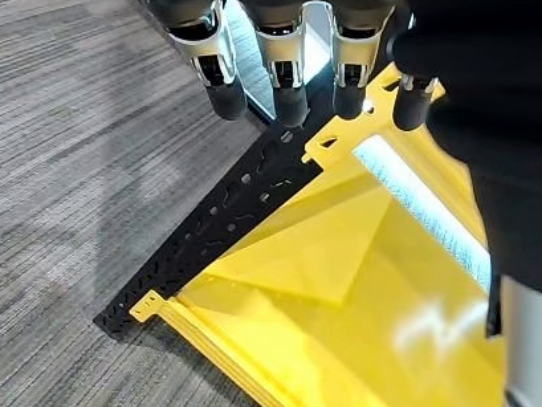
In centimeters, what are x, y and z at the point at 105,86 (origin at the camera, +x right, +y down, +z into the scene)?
(-31.1, -22.0, 82.3)

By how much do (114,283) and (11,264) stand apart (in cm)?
13.3

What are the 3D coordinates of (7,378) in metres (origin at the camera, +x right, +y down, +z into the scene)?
(-0.324, 0.217, 0.542)

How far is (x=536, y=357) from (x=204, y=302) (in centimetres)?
44.2

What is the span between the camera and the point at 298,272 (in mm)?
585

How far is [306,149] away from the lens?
10.56 inches

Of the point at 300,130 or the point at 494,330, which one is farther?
the point at 300,130

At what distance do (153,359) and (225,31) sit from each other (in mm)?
595

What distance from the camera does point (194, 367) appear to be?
2.149 feet

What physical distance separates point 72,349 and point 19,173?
0.916ft

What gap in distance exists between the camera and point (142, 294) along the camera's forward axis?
483mm

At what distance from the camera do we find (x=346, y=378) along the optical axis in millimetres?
540

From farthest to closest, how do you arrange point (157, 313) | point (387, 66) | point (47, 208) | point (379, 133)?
point (47, 208) > point (157, 313) > point (379, 133) > point (387, 66)

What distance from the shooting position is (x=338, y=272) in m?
0.629

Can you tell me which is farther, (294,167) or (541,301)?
(294,167)

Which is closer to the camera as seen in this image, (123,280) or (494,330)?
(494,330)

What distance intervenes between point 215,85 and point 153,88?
78.0 centimetres

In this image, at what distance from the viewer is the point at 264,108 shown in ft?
3.329

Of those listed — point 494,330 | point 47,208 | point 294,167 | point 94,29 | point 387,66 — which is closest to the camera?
point 494,330

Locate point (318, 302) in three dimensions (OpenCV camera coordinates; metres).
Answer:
(0.068, 0.142, 0.578)

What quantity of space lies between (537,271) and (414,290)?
69.1 centimetres

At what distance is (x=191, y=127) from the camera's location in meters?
0.888

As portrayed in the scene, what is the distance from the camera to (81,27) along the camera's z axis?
0.862 metres
